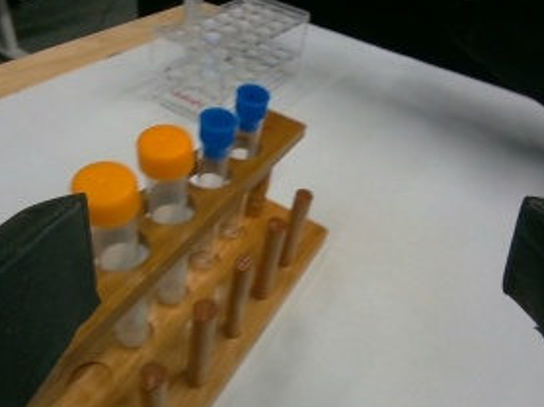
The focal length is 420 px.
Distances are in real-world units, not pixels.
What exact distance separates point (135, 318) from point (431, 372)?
16.6 cm

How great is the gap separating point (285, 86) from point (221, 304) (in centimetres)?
30.4

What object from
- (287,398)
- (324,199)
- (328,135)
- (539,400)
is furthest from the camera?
(328,135)

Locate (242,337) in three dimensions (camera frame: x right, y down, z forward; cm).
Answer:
(-1.6, 7.1, 22.4)

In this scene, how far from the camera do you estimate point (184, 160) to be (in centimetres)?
15.5

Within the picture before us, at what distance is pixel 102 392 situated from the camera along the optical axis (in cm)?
19.2

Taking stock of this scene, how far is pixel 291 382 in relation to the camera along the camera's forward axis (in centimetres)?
22.5

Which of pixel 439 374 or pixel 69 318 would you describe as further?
pixel 439 374

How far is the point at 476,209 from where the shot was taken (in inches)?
14.08

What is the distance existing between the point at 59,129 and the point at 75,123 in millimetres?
15

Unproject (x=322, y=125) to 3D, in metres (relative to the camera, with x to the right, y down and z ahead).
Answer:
(0.050, -0.078, 0.422)

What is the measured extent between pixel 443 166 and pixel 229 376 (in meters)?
0.286

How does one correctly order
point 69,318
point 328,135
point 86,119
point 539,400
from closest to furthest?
1. point 69,318
2. point 539,400
3. point 86,119
4. point 328,135

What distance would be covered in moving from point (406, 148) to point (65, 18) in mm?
2139

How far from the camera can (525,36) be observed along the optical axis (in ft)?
1.207

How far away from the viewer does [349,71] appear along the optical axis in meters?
0.524

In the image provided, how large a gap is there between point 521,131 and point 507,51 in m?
0.119

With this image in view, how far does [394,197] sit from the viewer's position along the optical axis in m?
0.354

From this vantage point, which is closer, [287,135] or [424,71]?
[287,135]

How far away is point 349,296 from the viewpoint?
0.272 meters

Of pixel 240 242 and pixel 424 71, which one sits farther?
pixel 424 71

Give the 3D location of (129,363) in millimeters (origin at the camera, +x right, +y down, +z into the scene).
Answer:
(-69, 77, 203)

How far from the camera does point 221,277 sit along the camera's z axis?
0.819 ft
